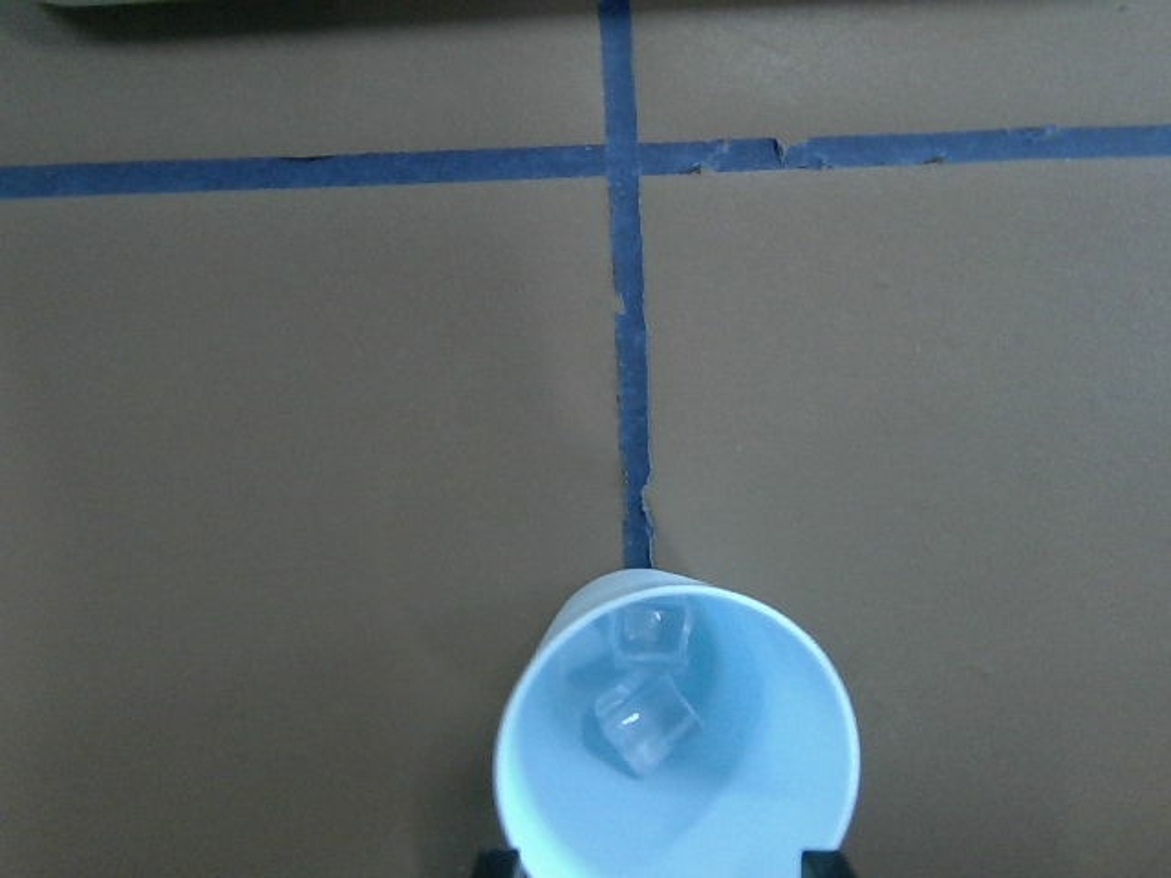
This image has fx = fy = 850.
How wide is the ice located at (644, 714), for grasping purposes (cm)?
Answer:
2.5 centimetres
